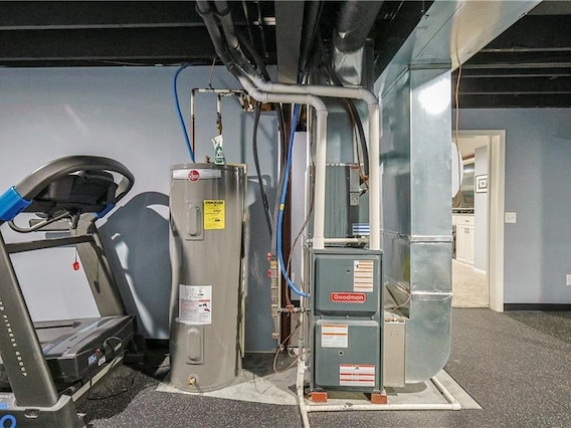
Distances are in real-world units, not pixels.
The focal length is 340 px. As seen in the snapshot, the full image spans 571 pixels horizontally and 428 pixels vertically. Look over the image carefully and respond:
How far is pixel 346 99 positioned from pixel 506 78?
7.07 ft

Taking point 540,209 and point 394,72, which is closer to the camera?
point 394,72

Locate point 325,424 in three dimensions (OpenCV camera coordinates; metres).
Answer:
(0.20, 1.07, 1.73)

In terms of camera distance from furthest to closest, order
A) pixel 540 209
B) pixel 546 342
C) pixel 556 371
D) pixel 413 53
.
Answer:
pixel 540 209, pixel 546 342, pixel 556 371, pixel 413 53

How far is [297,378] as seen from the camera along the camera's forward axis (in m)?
2.12

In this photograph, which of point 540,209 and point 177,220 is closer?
point 177,220

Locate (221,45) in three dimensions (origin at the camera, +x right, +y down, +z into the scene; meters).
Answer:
(-0.33, -0.87, 1.73)

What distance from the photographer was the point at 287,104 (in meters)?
2.39

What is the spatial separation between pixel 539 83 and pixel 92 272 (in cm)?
408

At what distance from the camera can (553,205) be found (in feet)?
11.7

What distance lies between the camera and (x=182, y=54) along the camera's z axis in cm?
233

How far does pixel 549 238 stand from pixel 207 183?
356cm

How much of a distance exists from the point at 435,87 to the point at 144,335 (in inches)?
102

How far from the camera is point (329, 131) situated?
2014mm

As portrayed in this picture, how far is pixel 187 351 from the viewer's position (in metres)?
1.99

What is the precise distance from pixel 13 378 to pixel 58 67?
2177 mm

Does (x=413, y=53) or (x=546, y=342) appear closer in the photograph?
(x=413, y=53)

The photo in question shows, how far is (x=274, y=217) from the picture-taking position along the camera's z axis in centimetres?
205

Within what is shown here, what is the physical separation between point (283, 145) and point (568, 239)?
3272 millimetres

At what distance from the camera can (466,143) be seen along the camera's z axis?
526 cm

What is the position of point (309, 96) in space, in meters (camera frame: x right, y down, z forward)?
(0.13, -0.63, 1.82)

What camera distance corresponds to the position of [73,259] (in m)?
2.52

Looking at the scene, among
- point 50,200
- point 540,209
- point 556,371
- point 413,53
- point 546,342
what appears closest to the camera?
point 50,200
